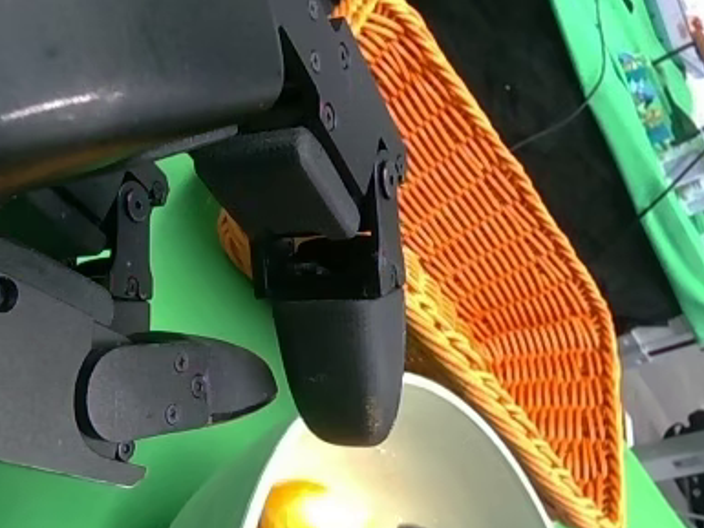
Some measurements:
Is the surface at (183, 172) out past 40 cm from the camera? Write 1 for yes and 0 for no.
0

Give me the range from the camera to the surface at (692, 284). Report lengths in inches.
40 in

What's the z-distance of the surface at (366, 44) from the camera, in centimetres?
42 cm

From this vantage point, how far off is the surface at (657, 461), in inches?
54 in

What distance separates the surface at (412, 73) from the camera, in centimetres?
43 cm

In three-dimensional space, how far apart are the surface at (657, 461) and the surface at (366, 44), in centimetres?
123 cm

